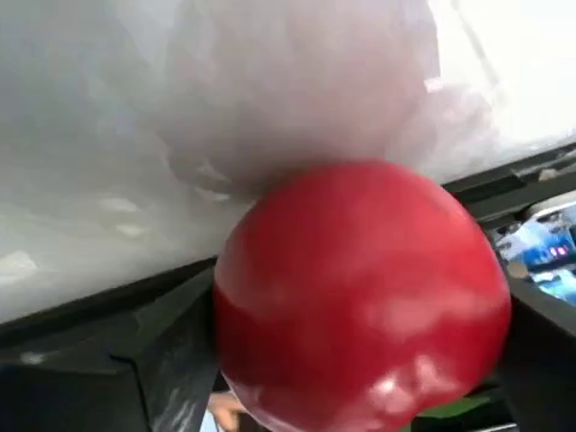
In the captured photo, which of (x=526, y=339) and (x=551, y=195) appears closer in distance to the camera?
(x=526, y=339)

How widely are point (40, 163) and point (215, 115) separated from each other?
4.2cm

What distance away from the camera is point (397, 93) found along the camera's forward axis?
101 mm

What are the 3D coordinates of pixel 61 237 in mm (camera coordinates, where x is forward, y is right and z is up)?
(130, -73, -7)

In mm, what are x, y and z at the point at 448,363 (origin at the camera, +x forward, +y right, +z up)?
(70, 30, -27)

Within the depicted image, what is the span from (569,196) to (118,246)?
176 mm

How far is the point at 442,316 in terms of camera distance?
0.07 m

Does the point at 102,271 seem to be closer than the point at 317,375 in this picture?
No

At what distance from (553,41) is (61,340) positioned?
211mm

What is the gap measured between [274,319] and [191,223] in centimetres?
8.1

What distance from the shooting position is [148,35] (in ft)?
0.22

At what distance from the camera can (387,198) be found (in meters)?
0.08

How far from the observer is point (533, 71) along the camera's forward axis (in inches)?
4.19

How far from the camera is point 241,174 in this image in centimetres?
12.0

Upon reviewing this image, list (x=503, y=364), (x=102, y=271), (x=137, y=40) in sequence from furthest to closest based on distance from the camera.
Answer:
(x=102, y=271)
(x=503, y=364)
(x=137, y=40)

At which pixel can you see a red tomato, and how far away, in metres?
[363, 299], 0.068 metres

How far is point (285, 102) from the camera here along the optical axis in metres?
0.09

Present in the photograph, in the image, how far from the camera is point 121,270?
6.80 inches
